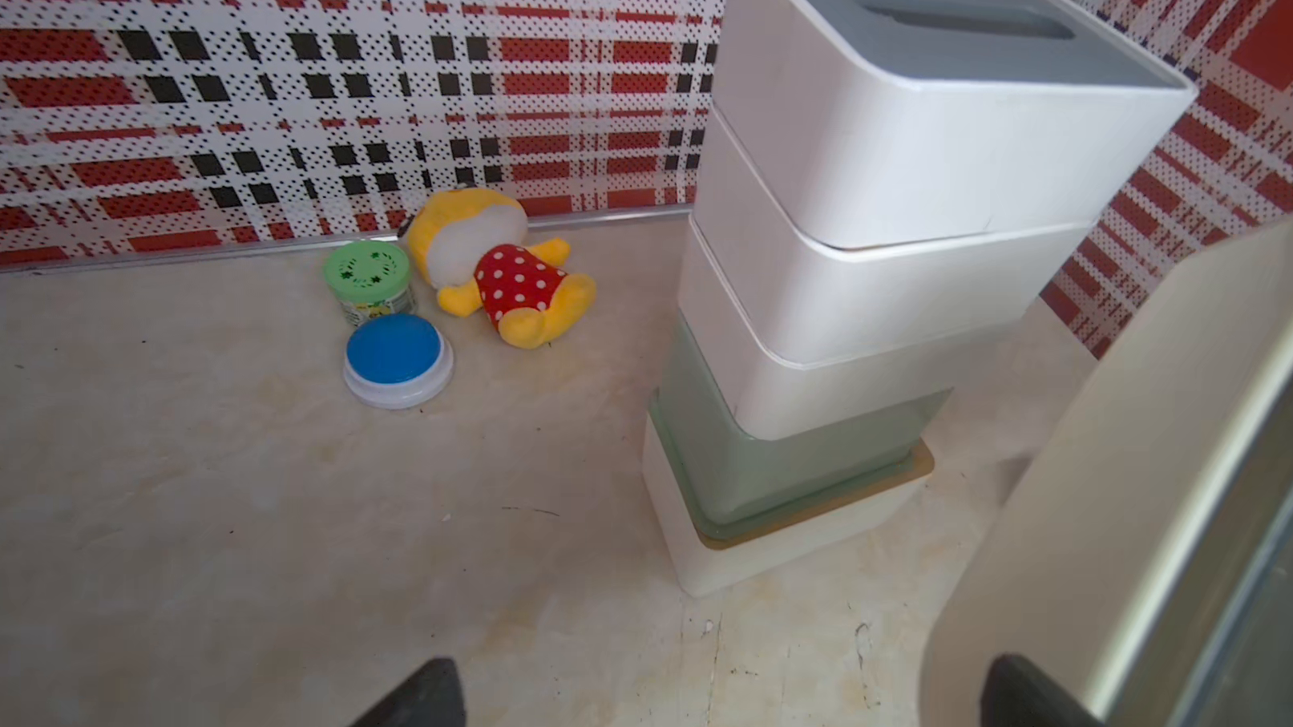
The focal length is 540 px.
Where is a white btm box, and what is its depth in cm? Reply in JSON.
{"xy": [930, 102], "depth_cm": 17.0}
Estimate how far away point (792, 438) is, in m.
0.301
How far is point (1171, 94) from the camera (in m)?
0.216
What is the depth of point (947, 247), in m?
0.226
